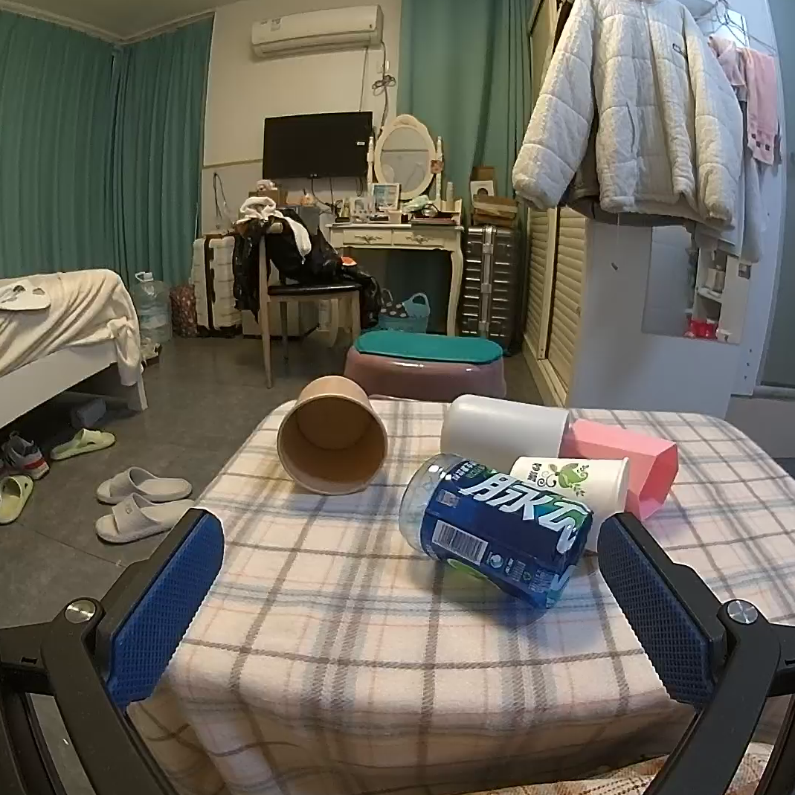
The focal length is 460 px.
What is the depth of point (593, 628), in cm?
23.2
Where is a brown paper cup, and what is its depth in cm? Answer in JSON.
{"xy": [333, 444], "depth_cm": 43.5}
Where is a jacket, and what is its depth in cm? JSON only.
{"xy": [634, 61], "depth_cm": 87.8}
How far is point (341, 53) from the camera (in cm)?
242.9
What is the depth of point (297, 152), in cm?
265.5
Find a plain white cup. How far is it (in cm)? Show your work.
Position in the image: (485, 430)
Edge pixels: (443, 426), (560, 444)
Apparent size = √((560 − 443)² + (444 − 426)²) = 118 px
Real size ≈ 9.9 cm
Depth = focal length × real size ÷ apparent size = 460 × 9.9 ÷ 118 = 38.6 cm
